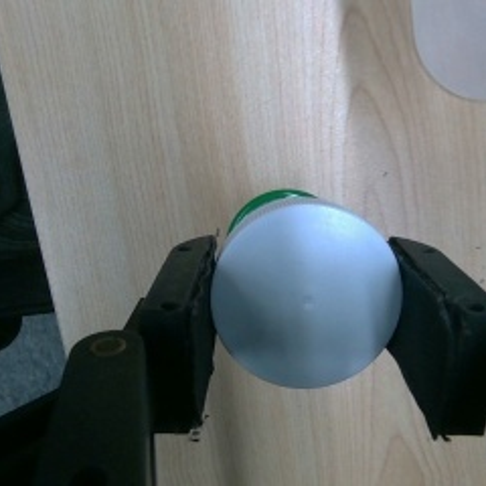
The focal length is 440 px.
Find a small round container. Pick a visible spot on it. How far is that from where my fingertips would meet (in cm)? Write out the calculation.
Where the fingertips would meet: pixel (297, 268), depth ≈ 11.2 cm
Small round container: pixel (306, 278), depth ≈ 8.8 cm
Ahead = object depth - fingertip depth = 8.8 - 11.2 = -2.4 cm
Right of the fingertips ≈ 0.0 cm
Down from the fingertips ≈ 0.1 cm
Distance = sqrt(ahead^2 + right^2 + down^2) = sqrt((-2.4)^2 + 0.0^2 + 0.1^2) = 2.4 cm
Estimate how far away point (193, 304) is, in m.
0.077
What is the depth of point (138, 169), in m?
0.173
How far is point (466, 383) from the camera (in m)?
0.073
